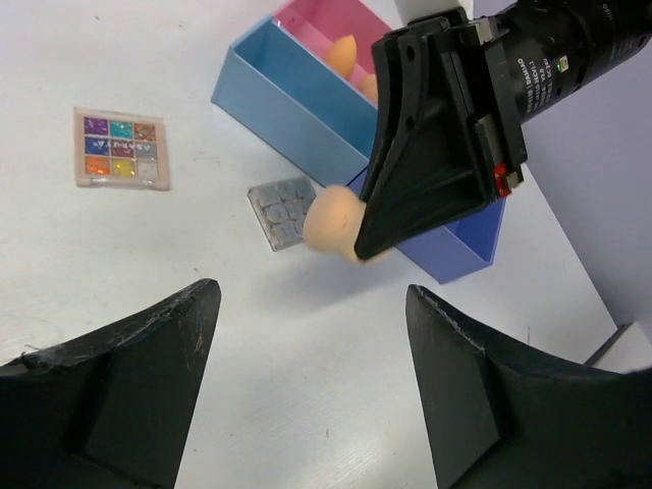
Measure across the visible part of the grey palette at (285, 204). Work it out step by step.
Actual size ≈ 6.7 cm
Endpoints: (276, 181), (299, 242)
Size in pixels = √((299 − 276)² + (242 − 181)²) = 65 px
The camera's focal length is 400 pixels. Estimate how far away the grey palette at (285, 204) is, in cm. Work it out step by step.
Distance = focal length × actual size ÷ size in pixels = 400 × 6.7 ÷ 65 = 41.2 cm
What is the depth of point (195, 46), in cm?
43.1
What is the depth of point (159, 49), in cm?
40.5
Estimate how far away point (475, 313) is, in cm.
48.8
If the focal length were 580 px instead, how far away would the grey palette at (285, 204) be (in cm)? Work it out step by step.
Distance = focal length × actual size ÷ size in pixels = 580 × 6.7 ÷ 65 = 59.8 cm
